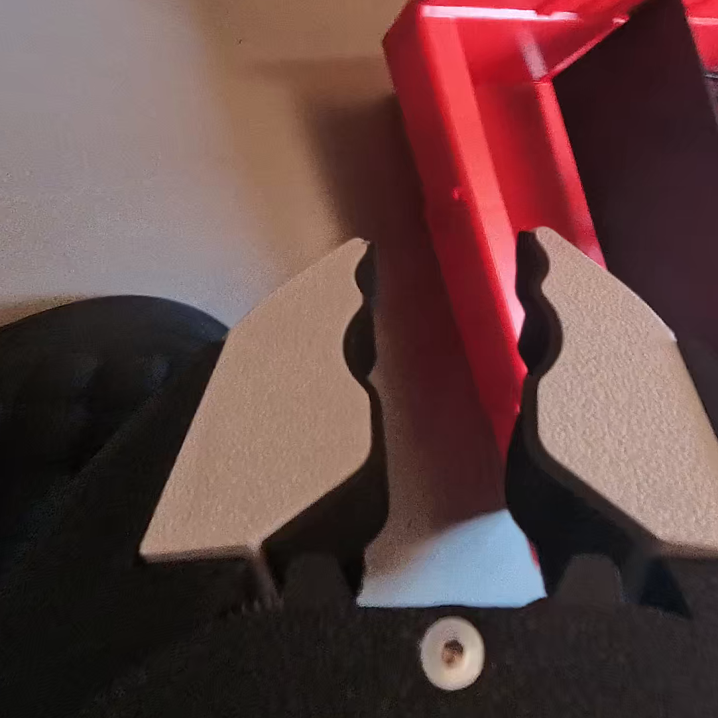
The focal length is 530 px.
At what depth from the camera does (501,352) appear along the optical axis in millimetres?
173

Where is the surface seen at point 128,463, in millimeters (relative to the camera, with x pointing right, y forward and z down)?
(-29, 81, 13)

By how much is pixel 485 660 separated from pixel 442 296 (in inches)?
7.01

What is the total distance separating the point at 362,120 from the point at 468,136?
0.060m

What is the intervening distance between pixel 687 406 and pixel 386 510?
4.7 cm

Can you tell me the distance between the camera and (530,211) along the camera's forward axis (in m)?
0.237

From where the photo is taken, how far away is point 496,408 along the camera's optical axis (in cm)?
18.6

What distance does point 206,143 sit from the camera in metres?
0.185

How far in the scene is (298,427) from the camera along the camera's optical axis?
0.082 metres

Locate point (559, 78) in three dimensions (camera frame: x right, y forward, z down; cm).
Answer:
(9.8, 23.0, -13.6)

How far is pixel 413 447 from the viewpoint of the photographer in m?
0.215

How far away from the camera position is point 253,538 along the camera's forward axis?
0.230 ft

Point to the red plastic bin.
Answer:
(512, 193)

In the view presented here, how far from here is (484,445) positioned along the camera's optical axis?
229mm
